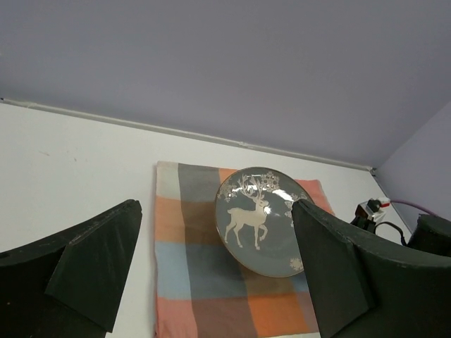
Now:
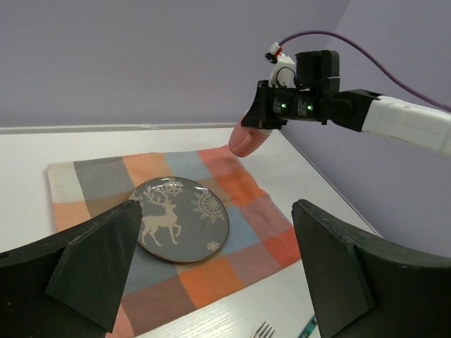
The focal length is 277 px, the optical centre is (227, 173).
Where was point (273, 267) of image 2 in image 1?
hidden
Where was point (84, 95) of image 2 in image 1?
[200, 107]
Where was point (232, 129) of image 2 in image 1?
[325, 165]
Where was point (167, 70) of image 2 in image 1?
[278, 97]
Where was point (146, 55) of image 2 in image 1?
[263, 81]
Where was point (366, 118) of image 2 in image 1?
out of view
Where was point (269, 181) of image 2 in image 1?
hidden
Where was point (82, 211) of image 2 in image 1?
[177, 209]
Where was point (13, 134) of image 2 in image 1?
[138, 129]
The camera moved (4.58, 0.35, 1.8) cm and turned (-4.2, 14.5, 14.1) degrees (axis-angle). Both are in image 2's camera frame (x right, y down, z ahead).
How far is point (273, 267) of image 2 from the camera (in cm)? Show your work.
Same point in image 1: hidden, so can't triangulate
Depth ≈ 57.1 cm
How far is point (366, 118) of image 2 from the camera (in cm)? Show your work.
Same point in image 1: out of view, so can't triangulate
Depth ≈ 42.2 cm
